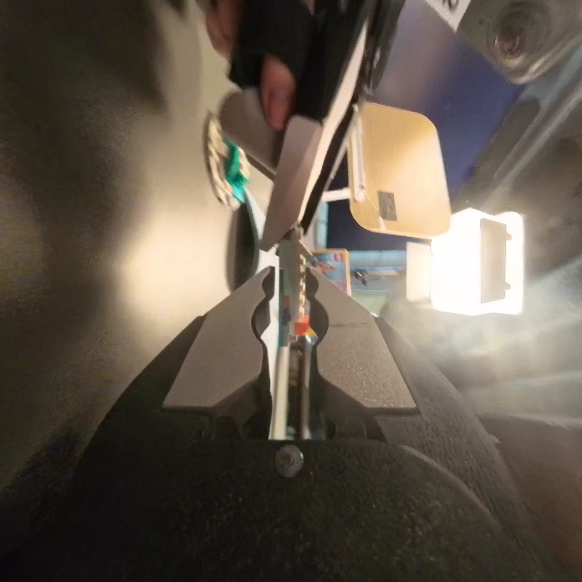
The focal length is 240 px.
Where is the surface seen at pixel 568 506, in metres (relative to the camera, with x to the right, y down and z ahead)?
(2.868, 2.232, 2.524)

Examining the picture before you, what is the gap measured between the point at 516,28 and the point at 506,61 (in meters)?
0.014

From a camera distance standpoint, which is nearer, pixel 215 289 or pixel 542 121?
pixel 215 289

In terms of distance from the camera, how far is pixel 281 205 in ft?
0.397

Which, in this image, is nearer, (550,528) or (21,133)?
(21,133)

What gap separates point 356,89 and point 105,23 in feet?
0.394

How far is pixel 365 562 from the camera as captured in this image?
38 mm

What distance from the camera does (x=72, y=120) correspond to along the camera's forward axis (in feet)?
0.248

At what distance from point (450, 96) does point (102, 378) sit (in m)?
1.795

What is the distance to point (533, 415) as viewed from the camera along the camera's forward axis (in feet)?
7.604

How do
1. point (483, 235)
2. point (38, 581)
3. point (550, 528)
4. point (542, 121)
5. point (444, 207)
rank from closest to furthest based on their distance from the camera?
point (38, 581) < point (483, 235) < point (444, 207) < point (542, 121) < point (550, 528)

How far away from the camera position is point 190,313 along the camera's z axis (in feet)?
0.476

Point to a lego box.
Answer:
(330, 271)

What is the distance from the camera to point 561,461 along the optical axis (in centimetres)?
258.6

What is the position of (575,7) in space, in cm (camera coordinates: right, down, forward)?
(11.1, -11.1, 9.6)

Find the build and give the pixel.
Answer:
[294, 302]

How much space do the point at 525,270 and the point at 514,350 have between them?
87.1 centimetres

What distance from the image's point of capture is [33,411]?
65 mm

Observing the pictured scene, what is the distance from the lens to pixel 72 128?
0.248ft
